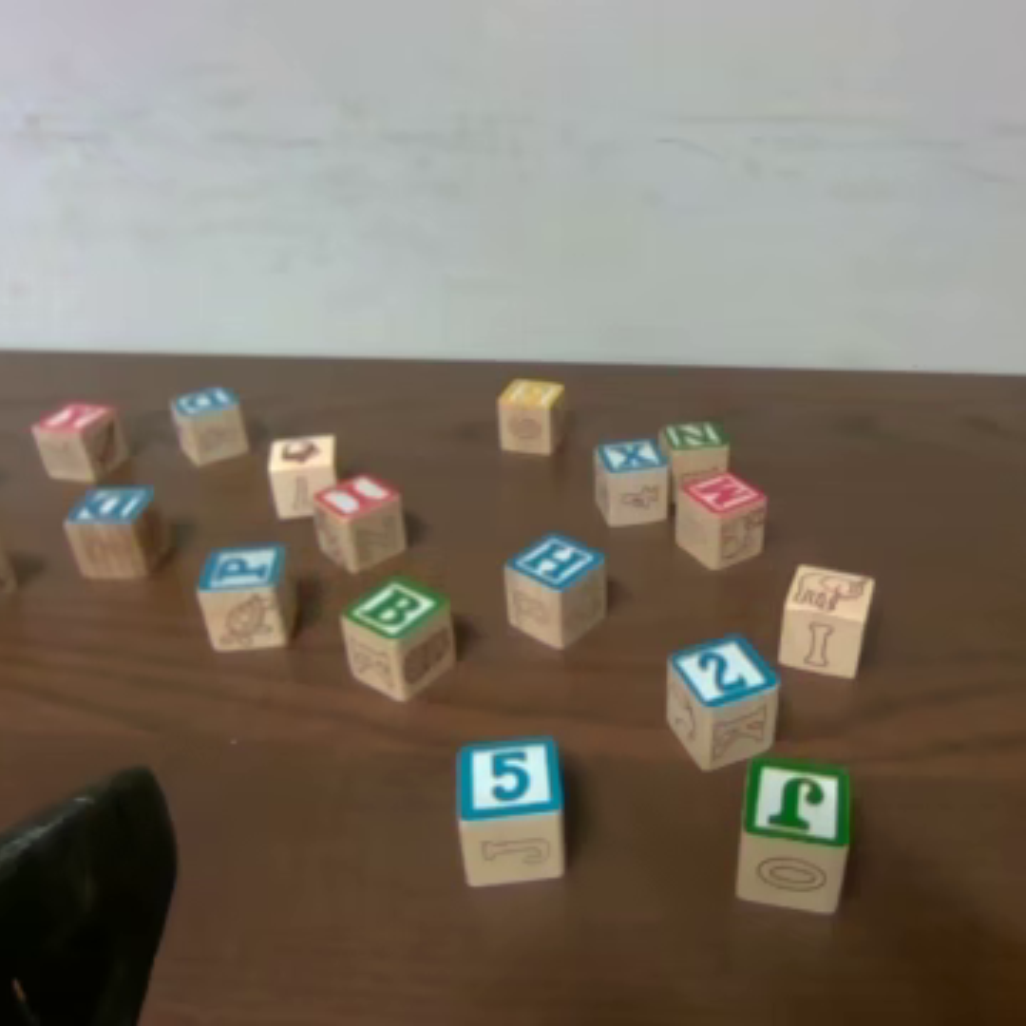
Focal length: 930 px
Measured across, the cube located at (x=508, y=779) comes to 1 in.
